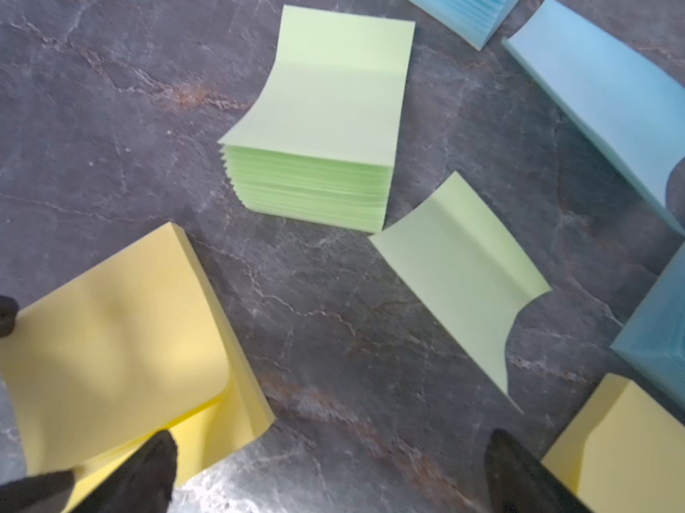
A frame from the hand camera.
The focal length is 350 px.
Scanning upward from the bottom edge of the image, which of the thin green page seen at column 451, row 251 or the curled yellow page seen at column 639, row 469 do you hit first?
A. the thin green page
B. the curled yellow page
B
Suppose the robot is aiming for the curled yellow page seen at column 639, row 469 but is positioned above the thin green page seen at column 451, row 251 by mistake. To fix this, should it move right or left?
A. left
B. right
B
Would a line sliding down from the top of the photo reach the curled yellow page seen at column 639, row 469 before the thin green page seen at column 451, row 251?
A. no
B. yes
A
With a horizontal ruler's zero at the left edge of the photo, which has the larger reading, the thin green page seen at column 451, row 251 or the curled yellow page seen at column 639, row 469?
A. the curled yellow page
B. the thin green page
A
